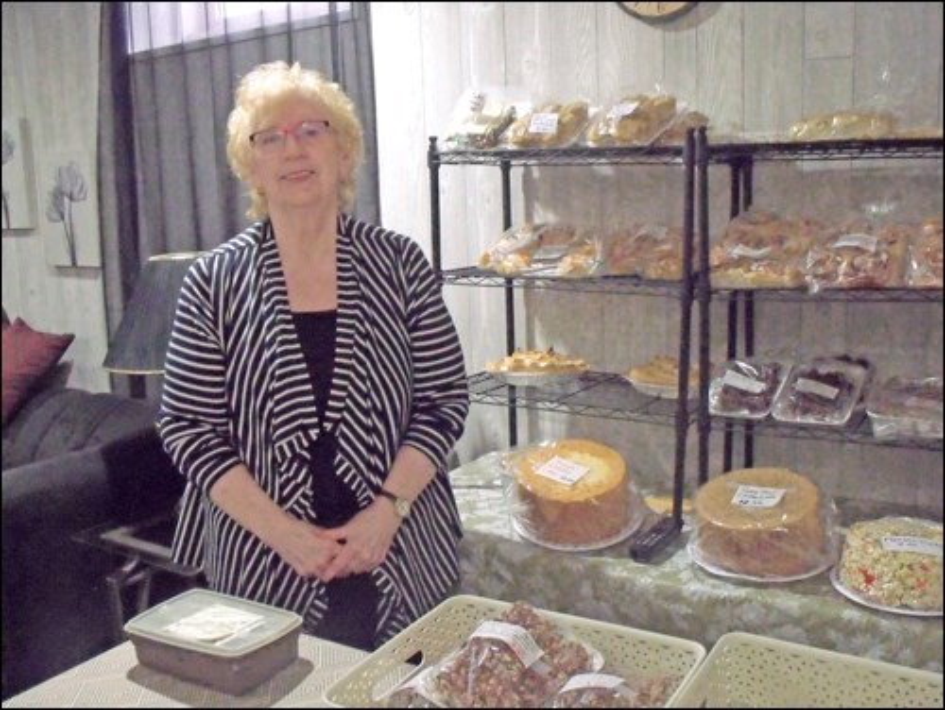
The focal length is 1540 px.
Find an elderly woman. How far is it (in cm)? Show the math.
Pixel: (312, 386)
Edges: (284, 63), (341, 641)
Apparent span = sqrt((341 - 284)^2 + (641 - 63)^2) = 581 px
Real span: about 97.0 cm
Distance from the camera = focal length * real span / apparent span = 1540 * 97.0 / 581 = 257.1 cm
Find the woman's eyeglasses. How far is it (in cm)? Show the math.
Pixel: (282, 136)
Edges: (250, 142), (329, 125)
Apparent span = sqrt((329 - 250)^2 + (142 - 125)^2) = 81 px
Real span: about 13.3 cm
Distance from the camera = focal length * real span / apparent span = 1540 * 13.3 / 81 = 252.9 cm
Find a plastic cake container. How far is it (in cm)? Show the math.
Pixel: (216, 639)
Edges: (125, 631), (297, 644)
Apparent span = sqrt((297 - 125)^2 + (644 - 631)^2) = 172 px
Real span: about 26.2 cm
Distance from the camera = focal length * real span / apparent span = 1540 * 26.2 / 172 = 234.6 cm
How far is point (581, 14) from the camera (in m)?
2.310
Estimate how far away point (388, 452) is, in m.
2.621
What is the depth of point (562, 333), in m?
2.794
